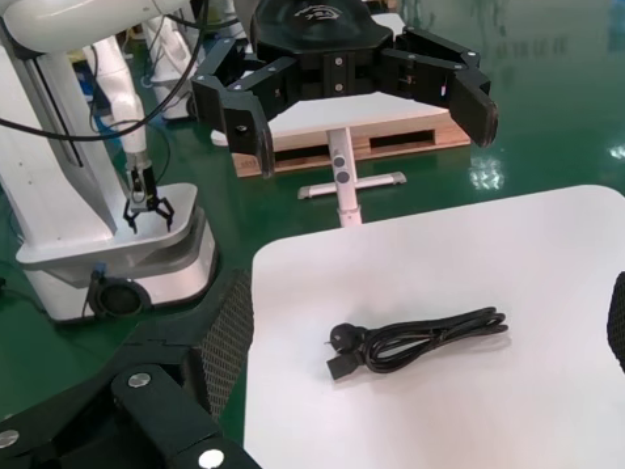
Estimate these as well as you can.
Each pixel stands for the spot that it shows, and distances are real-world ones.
distance from the spot at pixel (x=611, y=443) to the spot at pixel (x=316, y=270): 0.424 m
camera range to the spot at pixel (x=455, y=256): 0.777 m
the spot at pixel (x=316, y=270) or the spot at pixel (x=577, y=295) farther away: the spot at pixel (x=316, y=270)
depth at the spot at pixel (x=611, y=443): 0.497 m
